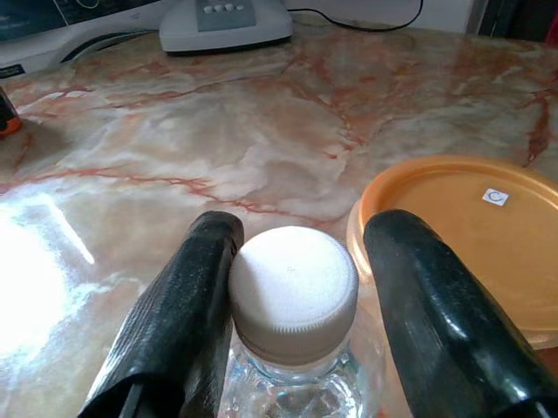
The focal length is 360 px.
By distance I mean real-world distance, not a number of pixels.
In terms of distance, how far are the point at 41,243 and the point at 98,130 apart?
18.1 cm

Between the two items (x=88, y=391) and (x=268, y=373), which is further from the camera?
(x=88, y=391)

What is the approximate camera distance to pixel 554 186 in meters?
0.20

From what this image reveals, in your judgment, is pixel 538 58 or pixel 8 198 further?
pixel 538 58

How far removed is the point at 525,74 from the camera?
0.45 metres

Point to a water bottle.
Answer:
(293,301)

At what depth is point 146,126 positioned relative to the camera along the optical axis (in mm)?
407

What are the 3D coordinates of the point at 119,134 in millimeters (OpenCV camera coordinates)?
(-185, -86, 397)

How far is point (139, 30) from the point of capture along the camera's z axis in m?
0.80

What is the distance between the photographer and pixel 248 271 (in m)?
0.08

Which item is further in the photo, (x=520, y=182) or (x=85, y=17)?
(x=85, y=17)

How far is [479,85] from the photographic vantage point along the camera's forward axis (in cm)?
43.1

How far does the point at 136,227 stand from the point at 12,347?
11.0 cm

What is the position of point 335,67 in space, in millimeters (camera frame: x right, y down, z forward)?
(77, -205, 500)

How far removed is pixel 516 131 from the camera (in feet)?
1.15

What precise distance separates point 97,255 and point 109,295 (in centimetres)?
4.3

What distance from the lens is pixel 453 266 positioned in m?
0.07
